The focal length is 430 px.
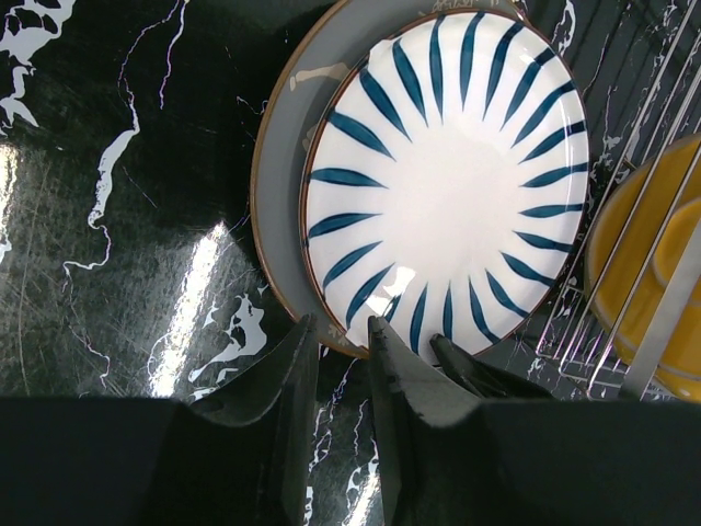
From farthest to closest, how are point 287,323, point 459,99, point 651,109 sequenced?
1. point 651,109
2. point 287,323
3. point 459,99

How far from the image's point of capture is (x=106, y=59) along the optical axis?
17.9 centimetres

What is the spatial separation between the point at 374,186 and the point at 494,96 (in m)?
0.09

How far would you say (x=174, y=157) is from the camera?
8.02 inches

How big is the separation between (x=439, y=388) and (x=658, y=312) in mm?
266

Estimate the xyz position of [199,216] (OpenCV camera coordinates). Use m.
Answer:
(-0.078, -0.026, 0.218)

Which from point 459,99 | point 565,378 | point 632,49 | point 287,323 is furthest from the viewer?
point 565,378

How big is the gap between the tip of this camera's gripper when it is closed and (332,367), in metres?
0.15

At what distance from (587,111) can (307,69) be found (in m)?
0.26

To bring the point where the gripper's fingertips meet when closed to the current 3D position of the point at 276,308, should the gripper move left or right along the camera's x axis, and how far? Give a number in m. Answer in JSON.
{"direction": "left", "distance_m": 0.043}

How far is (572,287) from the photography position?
39.1 cm

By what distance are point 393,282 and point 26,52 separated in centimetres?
19.6

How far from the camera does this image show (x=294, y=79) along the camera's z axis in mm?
178

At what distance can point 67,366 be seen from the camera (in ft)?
0.68

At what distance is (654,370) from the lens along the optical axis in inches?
10.66

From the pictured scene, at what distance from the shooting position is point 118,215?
0.655 ft

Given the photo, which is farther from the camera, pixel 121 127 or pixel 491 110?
pixel 491 110

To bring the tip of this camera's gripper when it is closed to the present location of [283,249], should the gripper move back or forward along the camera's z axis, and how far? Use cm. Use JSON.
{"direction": "forward", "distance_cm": 5.1}

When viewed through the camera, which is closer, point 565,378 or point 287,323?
point 287,323

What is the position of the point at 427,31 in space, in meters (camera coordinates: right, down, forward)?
(0.035, -0.110, 0.199)

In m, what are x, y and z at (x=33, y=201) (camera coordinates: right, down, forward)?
(-0.137, -0.028, 0.182)

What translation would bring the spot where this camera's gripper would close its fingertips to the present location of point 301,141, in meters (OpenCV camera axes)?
(-0.020, -0.075, 0.040)

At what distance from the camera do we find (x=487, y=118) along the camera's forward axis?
0.24m

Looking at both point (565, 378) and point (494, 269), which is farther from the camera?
point (565, 378)

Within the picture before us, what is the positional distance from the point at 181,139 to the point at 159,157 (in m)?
0.01

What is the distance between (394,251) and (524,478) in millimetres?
212

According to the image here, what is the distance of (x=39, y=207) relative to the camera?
0.603 feet
